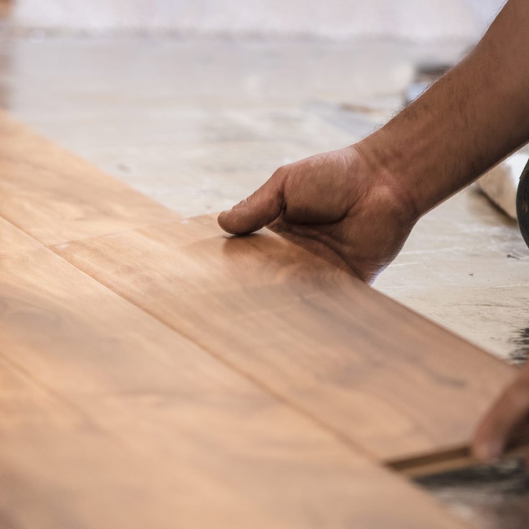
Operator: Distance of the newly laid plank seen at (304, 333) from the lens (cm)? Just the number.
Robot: 125.3
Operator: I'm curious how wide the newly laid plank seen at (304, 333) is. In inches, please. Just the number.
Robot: 4.4
